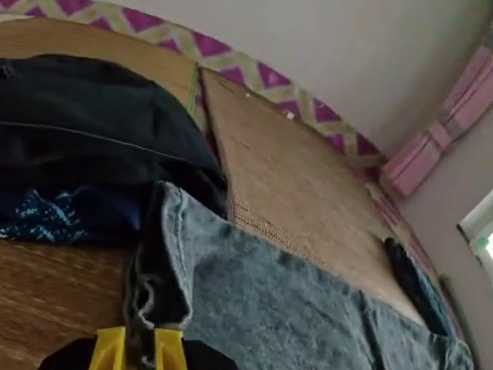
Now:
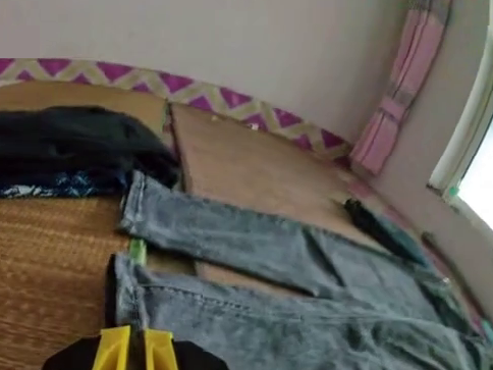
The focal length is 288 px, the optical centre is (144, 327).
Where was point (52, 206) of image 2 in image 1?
[7, 264]
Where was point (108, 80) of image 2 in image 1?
[132, 29]
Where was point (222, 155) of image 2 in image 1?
[263, 155]
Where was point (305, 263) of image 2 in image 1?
[358, 369]
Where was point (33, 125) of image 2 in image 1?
out of view
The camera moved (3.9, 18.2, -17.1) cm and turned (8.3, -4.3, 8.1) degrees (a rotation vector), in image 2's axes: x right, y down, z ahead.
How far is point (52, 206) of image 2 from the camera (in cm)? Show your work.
In image 1: (7, 264)
Lens distortion: too large to triangulate
Depth by eye ≈ 40.7 cm
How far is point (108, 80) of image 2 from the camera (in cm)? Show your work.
In image 1: (132, 29)
Lens distortion: too large to triangulate
Depth by eye ≈ 148.8 cm
